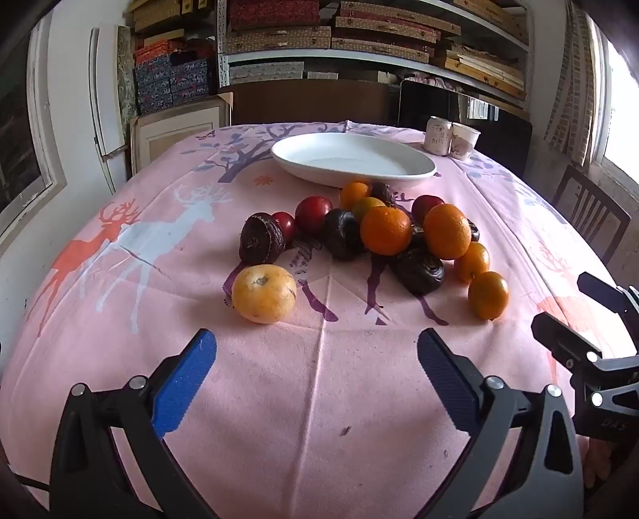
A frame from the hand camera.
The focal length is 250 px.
[request] Which of the white plate located at (329, 159) and the yellow fruit located at (262, 292) is the camera farther from?
(a) the yellow fruit
(b) the white plate
[reply] b
[request] will need to grip the yellow fruit located at (262, 292), how wide is it
(a) 0.8 inches
(b) 7.7 inches
(c) 3.6 inches
(d) 1.6 inches
[reply] d
[request] How far would I have to move to get from the white plate located at (329, 159) to the white paper cup located at (464, 135) in a straight line?
(a) 13.7 inches
(b) 23.0 inches
[reply] a
